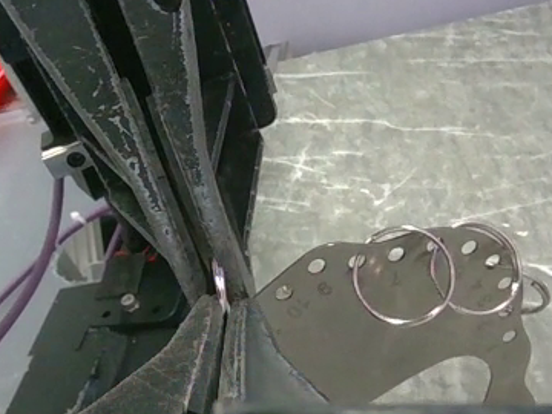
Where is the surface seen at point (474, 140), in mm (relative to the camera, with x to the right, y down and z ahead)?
(148, -50, 503)

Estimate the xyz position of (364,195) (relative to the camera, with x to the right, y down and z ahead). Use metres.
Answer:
(0.064, -0.008, 0.493)

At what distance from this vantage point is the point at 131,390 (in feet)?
0.30

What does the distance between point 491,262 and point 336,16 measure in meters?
0.38

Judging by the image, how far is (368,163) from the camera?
1.721ft

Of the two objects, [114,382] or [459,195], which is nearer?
[114,382]

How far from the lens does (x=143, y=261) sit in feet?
1.63

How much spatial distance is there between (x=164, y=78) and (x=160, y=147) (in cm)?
1.6

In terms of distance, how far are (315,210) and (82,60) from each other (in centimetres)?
35.0

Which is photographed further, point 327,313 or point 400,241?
point 400,241

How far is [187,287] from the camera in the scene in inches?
6.11

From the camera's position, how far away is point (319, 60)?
68.7 cm

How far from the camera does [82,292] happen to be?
501 millimetres

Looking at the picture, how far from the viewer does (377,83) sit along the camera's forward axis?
0.61 metres

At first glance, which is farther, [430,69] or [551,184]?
[430,69]

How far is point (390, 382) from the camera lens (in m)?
0.36

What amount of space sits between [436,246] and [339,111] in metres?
0.21

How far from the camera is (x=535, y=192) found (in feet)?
1.45

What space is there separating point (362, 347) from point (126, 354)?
160 millimetres

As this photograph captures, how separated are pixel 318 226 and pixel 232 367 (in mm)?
386

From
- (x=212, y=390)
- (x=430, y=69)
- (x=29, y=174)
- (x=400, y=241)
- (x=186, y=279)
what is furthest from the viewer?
(x=29, y=174)

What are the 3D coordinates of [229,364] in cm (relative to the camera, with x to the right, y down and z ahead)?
(-0.7, 2.4, 10.1)

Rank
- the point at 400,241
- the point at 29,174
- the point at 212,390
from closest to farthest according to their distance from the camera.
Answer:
the point at 212,390 → the point at 400,241 → the point at 29,174
